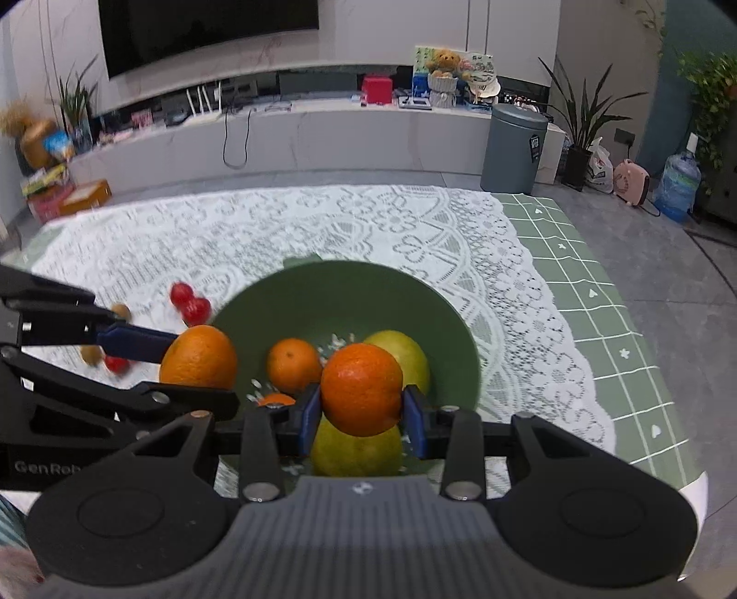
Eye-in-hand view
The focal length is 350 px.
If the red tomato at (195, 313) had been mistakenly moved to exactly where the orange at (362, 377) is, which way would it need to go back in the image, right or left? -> left
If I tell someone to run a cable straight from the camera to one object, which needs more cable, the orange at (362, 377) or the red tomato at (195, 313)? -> the red tomato
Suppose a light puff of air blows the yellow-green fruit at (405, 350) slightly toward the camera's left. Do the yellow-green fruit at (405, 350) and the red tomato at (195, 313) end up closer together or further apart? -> closer together
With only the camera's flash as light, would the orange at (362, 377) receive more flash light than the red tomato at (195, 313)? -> yes
